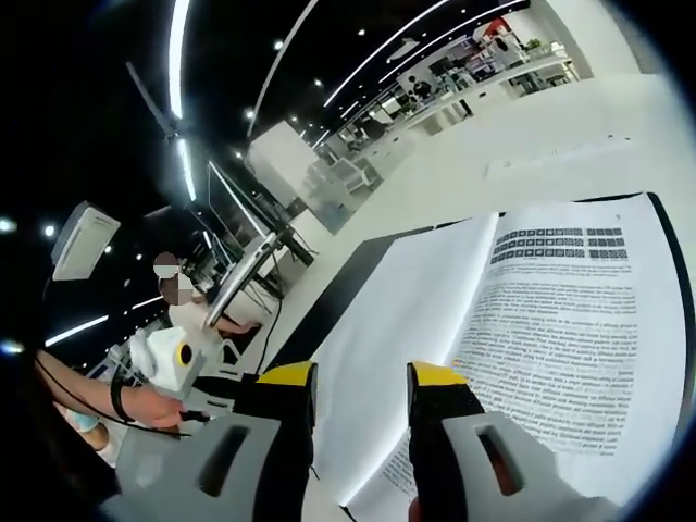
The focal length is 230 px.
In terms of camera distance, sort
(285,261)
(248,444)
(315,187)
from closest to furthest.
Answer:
1. (248,444)
2. (285,261)
3. (315,187)

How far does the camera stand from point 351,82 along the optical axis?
3.91 metres

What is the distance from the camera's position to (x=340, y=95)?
4.09 meters

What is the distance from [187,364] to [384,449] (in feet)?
0.71

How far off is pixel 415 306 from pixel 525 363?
12.5cm

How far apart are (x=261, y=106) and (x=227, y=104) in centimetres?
84.7

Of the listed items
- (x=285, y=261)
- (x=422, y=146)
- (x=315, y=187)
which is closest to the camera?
(x=422, y=146)

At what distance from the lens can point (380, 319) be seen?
0.797ft

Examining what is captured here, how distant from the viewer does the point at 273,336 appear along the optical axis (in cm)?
42.6

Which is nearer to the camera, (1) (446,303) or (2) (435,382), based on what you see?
(2) (435,382)

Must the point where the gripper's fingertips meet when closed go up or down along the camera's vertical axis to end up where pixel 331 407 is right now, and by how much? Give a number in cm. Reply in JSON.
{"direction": "down", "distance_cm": 7.1}

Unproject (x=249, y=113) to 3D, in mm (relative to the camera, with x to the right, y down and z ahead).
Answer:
(-1896, -2707, 3092)

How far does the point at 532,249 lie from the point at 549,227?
3.1 cm

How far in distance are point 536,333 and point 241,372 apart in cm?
30.4

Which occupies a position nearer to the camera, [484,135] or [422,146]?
[484,135]

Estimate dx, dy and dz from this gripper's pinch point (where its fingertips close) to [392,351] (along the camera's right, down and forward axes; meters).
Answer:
(0.027, 0.014, 0.067)

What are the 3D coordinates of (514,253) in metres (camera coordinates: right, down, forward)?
(0.133, -0.010, 0.161)

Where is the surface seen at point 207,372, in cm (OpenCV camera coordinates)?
(-18.6, 13.2, 21.9)

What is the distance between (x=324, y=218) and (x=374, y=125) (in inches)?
87.05

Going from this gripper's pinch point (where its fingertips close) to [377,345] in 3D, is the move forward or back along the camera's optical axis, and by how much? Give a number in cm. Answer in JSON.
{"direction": "forward", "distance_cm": 8.8}

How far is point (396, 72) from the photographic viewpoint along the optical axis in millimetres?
3651

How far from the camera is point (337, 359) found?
0.24 m

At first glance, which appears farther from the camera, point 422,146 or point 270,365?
point 422,146

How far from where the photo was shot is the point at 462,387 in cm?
8.2

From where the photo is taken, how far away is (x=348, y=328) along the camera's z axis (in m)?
0.27

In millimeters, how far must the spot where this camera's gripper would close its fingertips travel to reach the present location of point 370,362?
80

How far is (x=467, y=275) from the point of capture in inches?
7.49
